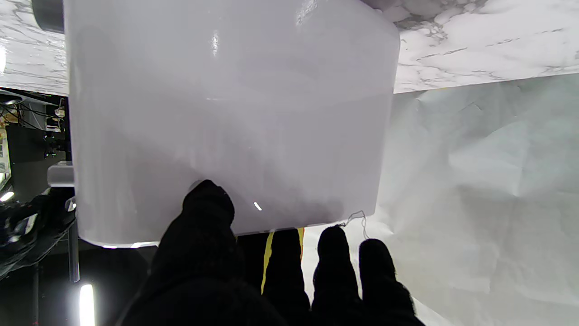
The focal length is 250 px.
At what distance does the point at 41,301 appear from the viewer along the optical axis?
3.131 m

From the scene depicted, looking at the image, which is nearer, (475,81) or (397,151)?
(475,81)

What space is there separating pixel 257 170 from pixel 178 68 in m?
0.059

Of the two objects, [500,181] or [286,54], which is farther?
[500,181]

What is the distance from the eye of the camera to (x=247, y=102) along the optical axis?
0.122 metres

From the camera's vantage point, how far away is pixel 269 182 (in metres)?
0.137

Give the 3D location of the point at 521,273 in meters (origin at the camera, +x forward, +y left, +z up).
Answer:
(0.506, -0.495, -0.208)

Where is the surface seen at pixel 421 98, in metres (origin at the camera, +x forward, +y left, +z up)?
(0.668, -0.374, 0.204)

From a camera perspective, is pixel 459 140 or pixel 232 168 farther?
pixel 459 140

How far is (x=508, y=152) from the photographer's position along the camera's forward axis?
0.568 meters

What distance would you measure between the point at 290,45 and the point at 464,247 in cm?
68.9

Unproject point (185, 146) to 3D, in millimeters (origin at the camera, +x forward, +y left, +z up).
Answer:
(112, 45, 12)

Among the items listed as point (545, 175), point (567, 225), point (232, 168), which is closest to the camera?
point (232, 168)

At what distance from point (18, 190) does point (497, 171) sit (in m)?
1.504

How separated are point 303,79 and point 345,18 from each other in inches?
1.93

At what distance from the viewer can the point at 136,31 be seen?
96 millimetres

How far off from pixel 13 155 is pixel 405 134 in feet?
4.349

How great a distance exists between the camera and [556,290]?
1.506ft

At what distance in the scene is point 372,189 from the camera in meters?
0.190

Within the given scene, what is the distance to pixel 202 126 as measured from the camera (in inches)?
4.48

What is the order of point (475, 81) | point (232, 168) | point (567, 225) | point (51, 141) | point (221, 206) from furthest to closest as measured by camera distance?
point (51, 141), point (567, 225), point (475, 81), point (232, 168), point (221, 206)

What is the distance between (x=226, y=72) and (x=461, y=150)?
28.39 inches

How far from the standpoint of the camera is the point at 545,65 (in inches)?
10.67
